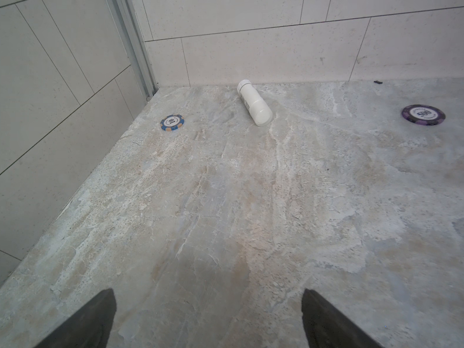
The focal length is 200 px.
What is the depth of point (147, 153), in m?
0.284
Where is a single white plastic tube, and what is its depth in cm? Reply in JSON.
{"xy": [254, 103], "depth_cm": 27.8}
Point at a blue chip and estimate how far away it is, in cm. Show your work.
Position in the image: (172, 122)
Endpoints: (160, 126), (183, 119)
Apparent size = sqrt((183 - 160)^2 + (126 - 119)^2) = 24 px
True size: about 4.0 cm
Distance = focal length * true size / apparent size = 200 * 4.0 / 24 = 33.3 cm
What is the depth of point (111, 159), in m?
0.289
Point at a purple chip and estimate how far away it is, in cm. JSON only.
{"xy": [423, 114], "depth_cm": 24.1}
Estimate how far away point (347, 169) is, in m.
0.208
